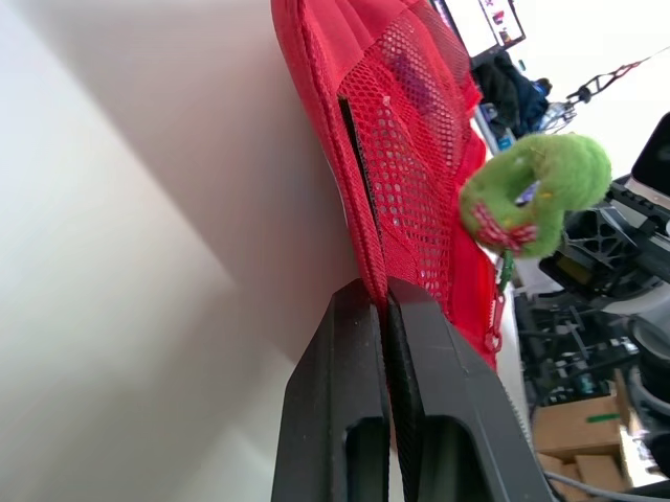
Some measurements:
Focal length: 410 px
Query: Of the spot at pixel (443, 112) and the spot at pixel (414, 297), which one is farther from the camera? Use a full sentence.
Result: Comparing how far the spot at pixel (414, 297) and the spot at pixel (443, 112) are from the camera, the farther is the spot at pixel (443, 112).
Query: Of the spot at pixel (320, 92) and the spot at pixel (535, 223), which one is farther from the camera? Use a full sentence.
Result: Comparing how far the spot at pixel (535, 223) and the spot at pixel (320, 92) are from the camera, the farther is the spot at pixel (535, 223).
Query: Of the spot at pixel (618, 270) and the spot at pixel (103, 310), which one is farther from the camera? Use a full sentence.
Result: Comparing how far the spot at pixel (103, 310) and the spot at pixel (618, 270) are from the camera, the farther is the spot at pixel (618, 270).
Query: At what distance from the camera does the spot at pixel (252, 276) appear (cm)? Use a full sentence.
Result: The depth of the spot at pixel (252, 276) is 10.0 cm.
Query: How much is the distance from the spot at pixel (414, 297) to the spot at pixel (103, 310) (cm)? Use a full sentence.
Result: Taking depth into account, the spot at pixel (414, 297) and the spot at pixel (103, 310) are 5.7 cm apart.
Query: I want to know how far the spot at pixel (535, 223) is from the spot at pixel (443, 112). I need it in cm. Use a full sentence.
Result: The real-world distance between the spot at pixel (535, 223) and the spot at pixel (443, 112) is approximately 6.8 cm.
